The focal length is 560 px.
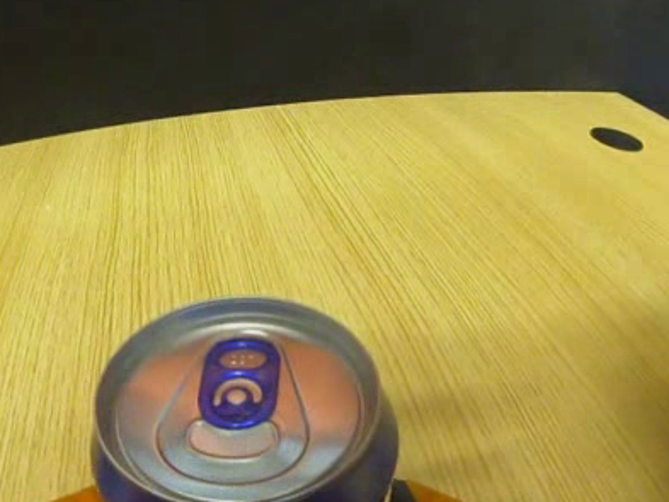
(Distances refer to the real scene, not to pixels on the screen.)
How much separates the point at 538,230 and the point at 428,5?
27.1 cm

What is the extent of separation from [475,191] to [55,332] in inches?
11.86

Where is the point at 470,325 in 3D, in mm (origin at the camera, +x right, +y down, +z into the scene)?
(72, 44, 277)

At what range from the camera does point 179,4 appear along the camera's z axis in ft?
1.333

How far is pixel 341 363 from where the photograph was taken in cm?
10.7

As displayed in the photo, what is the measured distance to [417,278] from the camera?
308mm

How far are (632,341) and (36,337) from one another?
32.8 centimetres

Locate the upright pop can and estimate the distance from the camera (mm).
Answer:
(244, 429), 95 mm

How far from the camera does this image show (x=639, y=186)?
0.418 metres

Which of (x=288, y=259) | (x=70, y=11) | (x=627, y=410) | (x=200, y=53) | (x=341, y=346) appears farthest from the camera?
(x=200, y=53)

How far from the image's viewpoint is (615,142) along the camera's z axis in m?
0.483

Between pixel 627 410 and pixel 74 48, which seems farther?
pixel 74 48

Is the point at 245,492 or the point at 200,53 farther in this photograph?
the point at 200,53

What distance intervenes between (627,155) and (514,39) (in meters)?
0.176

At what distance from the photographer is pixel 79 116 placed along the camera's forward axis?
1.505 feet

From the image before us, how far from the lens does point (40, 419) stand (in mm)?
215

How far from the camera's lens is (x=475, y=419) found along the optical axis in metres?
0.228

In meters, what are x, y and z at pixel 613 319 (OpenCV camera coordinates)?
(0.163, 0.043, 0.284)
